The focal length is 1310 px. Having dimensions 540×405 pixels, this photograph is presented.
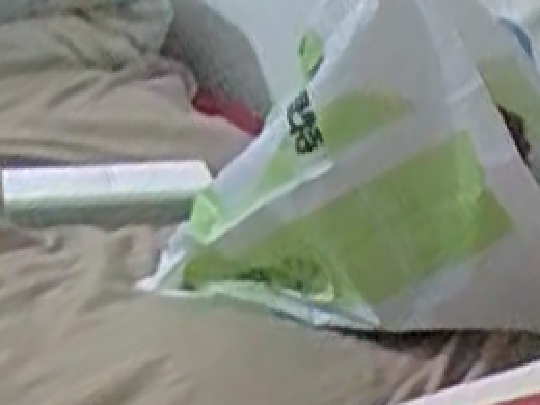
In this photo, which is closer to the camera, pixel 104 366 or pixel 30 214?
pixel 104 366

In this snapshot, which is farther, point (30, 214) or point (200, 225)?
point (30, 214)

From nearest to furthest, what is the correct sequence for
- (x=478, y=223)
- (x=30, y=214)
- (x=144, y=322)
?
(x=478, y=223) → (x=144, y=322) → (x=30, y=214)

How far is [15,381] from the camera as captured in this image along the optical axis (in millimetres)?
774

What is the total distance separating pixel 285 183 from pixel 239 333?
9.6cm

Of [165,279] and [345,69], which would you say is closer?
[345,69]

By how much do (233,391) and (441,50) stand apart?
22.9 centimetres

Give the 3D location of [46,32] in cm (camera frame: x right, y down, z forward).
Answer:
(-23.3, -17.9, 139.9)

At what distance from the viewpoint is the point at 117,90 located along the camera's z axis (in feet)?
4.36

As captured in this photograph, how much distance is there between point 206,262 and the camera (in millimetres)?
895

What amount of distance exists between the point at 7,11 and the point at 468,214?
84.1 cm

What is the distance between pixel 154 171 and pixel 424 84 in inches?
16.08

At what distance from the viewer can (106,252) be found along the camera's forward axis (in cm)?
97.0

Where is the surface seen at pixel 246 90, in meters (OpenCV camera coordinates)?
(-0.025, -0.120, 1.407)

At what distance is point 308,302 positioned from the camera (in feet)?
2.76

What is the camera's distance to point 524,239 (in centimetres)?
77.4

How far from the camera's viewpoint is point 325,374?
779 millimetres

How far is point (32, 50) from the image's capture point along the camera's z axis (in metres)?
1.41

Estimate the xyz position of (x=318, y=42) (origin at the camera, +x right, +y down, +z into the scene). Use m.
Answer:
(0.031, -0.101, 0.820)

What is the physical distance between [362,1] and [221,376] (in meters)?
0.23

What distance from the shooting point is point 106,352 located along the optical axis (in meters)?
0.79

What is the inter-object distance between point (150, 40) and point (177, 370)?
2.486 feet

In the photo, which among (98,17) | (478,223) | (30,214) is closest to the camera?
(478,223)
